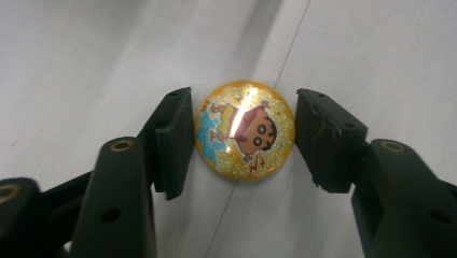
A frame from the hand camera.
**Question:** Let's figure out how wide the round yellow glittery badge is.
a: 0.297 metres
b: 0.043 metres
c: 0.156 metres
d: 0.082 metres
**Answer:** b

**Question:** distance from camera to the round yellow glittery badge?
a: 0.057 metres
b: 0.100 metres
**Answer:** b

